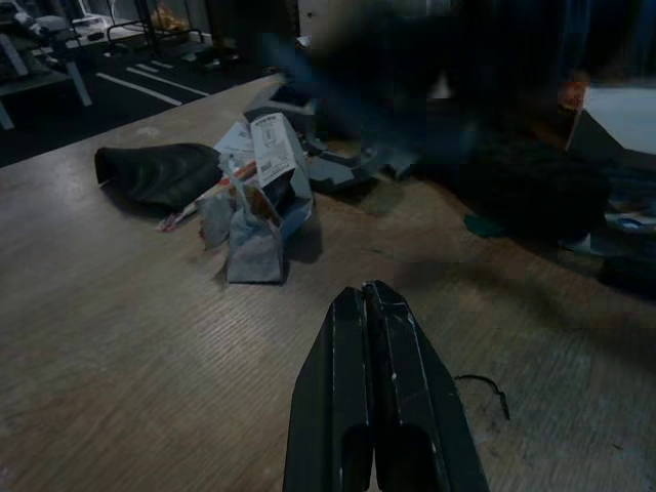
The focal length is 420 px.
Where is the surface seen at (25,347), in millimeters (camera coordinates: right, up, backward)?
(-168, -55, -227)

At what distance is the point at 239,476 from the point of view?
0.166 meters

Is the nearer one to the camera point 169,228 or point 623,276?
point 623,276

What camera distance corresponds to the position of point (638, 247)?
26.6 cm

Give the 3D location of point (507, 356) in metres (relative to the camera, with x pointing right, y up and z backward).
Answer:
(0.087, -0.055, -0.209)

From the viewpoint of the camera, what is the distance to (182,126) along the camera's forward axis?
49.0cm

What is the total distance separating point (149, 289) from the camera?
260mm

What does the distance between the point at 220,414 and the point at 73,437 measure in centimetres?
6.5

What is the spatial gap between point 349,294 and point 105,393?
6.63 inches

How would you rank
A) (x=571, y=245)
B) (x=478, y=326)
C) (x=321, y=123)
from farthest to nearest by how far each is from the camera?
(x=321, y=123) → (x=571, y=245) → (x=478, y=326)

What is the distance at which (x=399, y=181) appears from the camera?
0.360 m

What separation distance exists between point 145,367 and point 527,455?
0.180 metres

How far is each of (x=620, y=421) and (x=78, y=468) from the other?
0.229m

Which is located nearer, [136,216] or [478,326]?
[478,326]

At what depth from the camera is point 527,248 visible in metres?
0.281

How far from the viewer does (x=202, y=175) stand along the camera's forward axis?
368 millimetres

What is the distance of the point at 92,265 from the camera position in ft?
0.926

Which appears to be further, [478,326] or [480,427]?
[478,326]

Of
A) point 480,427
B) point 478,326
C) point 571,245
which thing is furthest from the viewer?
point 571,245

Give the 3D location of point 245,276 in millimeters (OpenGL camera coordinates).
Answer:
(-55, -19, -264)

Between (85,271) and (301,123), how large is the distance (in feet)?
0.770

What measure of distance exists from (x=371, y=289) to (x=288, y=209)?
8.60 inches

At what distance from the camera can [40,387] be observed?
205 mm
